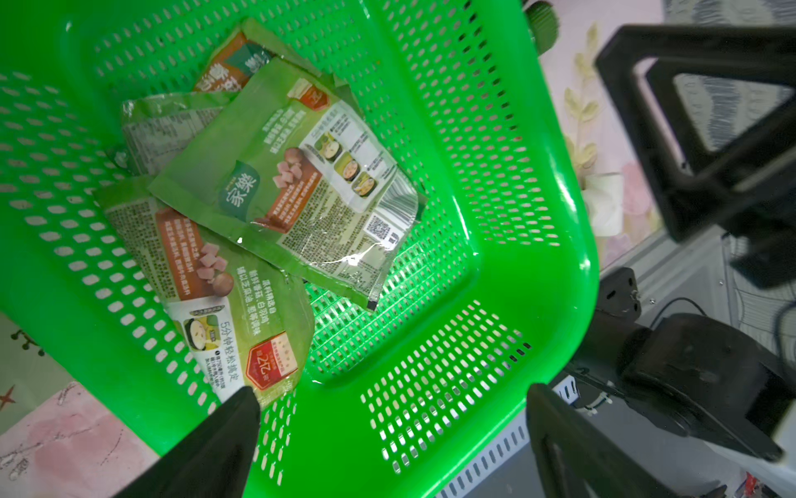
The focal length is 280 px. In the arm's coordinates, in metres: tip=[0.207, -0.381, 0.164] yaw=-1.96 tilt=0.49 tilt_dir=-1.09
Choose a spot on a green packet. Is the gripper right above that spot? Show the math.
Green packet: pixel (288, 179)
Spot straight below the gripper: (342, 302)
Error right in the image ≈ -0.033 m
Error up in the image ≈ 0.078 m
Image right, in the arm's axes = (cos(yaw), sin(yaw)) = (cos(-1.96), sin(-1.96)) = (-0.379, -0.925)
Image up, in the arm's axes = (-sin(yaw), cos(yaw)) = (0.925, -0.379)
Move = error right × image right + error up × image up = -0.033 × (-0.379, -0.925) + 0.078 × (0.925, -0.379) = (0.085, 0.001) m
New position = tip + move = (0.207, -0.381) + (0.085, 0.001) = (0.292, -0.380) m
Distance to move = √(0.085² + 0.001²) = 0.085 m
Lined up (within 0.02 m)? 0.085 ≥ 0.02, so no
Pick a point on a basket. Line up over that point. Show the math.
Basket: pixel (421, 374)
Spot straight below the gripper: (342, 302)
Error right in the image ≈ 0.064 m
Error up in the image ≈ -0.067 m
Image right, in the arm's axes = (cos(yaw), sin(yaw)) = (cos(-1.96), sin(-1.96)) = (-0.379, -0.925)
Image up, in the arm's axes = (-sin(yaw), cos(yaw)) = (0.925, -0.379)
Move = error right × image right + error up × image up = 0.064 × (-0.379, -0.925) + (-0.067) × (0.925, -0.379) = (-0.086, -0.034) m
New position = tip + move = (0.207, -0.381) + (-0.086, -0.034) = (0.121, -0.415) m
Distance to move = √((-0.086)² + (-0.034)²) = 0.092 m
Already lined up (within 0.02 m)? 0.092 ≥ 0.02, so no
